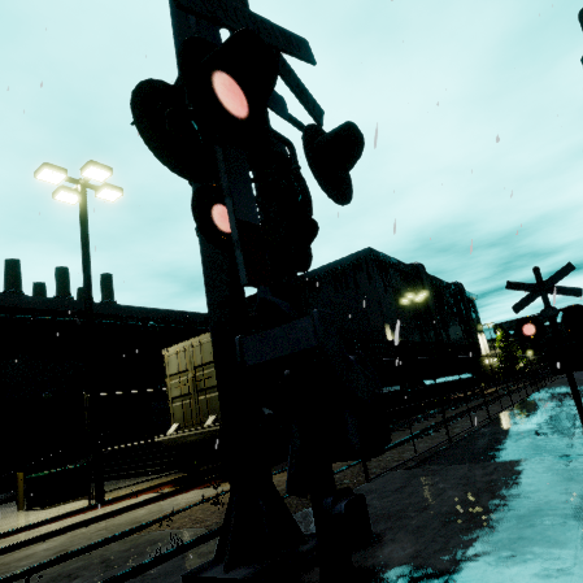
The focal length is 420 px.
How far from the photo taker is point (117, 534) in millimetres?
6561

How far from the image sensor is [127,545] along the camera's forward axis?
607cm

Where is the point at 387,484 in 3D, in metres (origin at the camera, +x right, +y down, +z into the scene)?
(1.54, 3.05, 6.29)

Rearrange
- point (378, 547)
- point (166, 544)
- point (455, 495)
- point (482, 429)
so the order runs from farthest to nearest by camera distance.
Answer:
point (482, 429) → point (166, 544) → point (455, 495) → point (378, 547)

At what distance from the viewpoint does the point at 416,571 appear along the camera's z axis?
10.0 feet

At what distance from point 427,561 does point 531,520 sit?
1.16 meters

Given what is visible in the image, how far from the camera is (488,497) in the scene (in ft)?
14.7

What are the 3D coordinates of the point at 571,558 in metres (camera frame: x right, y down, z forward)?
(1.98, 1.89, 2.66)

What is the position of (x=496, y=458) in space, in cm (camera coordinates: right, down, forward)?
(392, 319, 740)

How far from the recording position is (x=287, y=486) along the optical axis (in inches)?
118

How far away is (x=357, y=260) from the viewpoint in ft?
137

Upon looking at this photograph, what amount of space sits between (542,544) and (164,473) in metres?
18.0

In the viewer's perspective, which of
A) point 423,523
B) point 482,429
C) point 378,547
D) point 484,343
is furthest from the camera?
point 484,343

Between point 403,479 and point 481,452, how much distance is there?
2823 mm

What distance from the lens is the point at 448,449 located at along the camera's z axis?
923cm

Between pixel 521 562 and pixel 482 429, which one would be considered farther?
pixel 482 429

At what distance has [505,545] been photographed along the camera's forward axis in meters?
3.13

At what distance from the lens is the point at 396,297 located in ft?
148

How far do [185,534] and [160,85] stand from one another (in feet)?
18.9

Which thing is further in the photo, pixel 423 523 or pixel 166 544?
pixel 166 544

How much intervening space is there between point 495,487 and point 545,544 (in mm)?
1983

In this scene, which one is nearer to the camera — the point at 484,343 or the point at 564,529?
the point at 564,529

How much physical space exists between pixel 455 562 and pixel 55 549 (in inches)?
261
